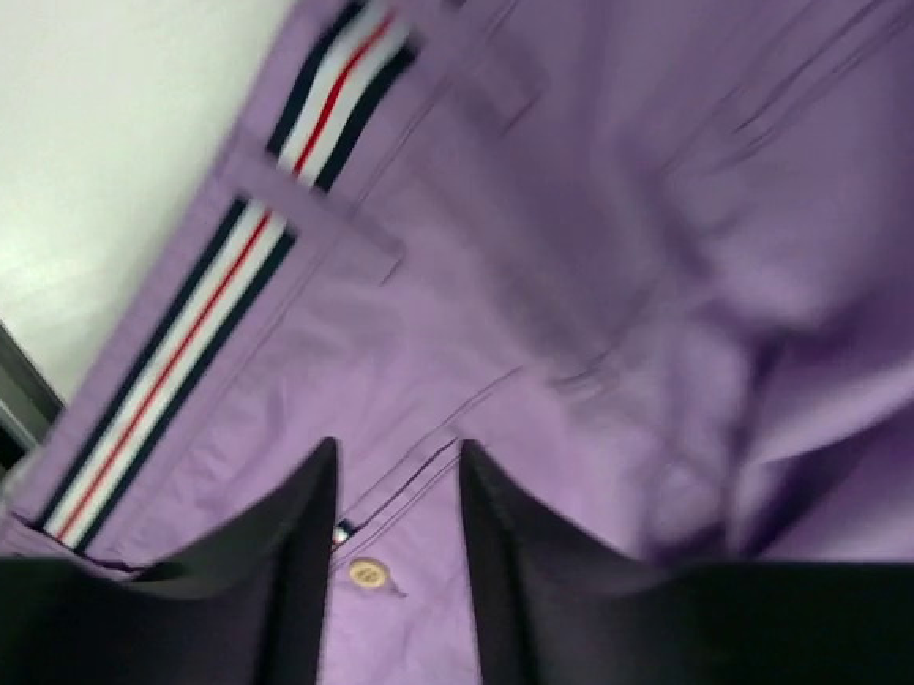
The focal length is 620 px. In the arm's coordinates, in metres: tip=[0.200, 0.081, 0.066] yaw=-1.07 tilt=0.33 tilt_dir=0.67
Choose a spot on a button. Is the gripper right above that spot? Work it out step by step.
Button: at (367, 573)
Going straight down, the gripper lands at: (407, 348)
Gap right in the image ≈ -0.014 m
Gap up in the image ≈ -0.095 m
Image right, in the arm's axes = (cos(yaw), sin(yaw)) = (cos(-1.07), sin(-1.07)) = (0.480, -0.877)
Image up, in the arm's axes = (-sin(yaw), cos(yaw)) = (0.877, 0.480)
Move = gap right · image right + gap up · image up = -0.014 · (0.480, -0.877) + (-0.095) · (0.877, 0.480) = (-0.090, -0.033) m
Target = tip + move = (0.200, 0.081) + (-0.090, -0.033) = (0.110, 0.048) m
Distance to move = √((-0.090)² + (-0.033)²) = 0.096 m
Lined up (within 0.02 m)? 0.096 ≥ 0.02, so no
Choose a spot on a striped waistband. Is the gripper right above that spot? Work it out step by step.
Striped waistband: at (172, 392)
Going straight down, the gripper lands at: (407, 348)
Gap right in the image ≈ -0.079 m
Gap up in the image ≈ -0.021 m
Image right, in the arm's axes = (cos(yaw), sin(yaw)) = (cos(-1.07), sin(-1.07)) = (0.480, -0.877)
Image up, in the arm's axes = (-sin(yaw), cos(yaw)) = (0.877, 0.480)
Move = gap right · image right + gap up · image up = -0.079 · (0.480, -0.877) + (-0.021) · (0.877, 0.480) = (-0.056, 0.059) m
Target = tip + move = (0.200, 0.081) + (-0.056, 0.059) = (0.144, 0.140) m
Distance to move = √((-0.056)² + 0.059²) = 0.081 m
Lined up (within 0.02 m)? 0.081 ≥ 0.02, so no
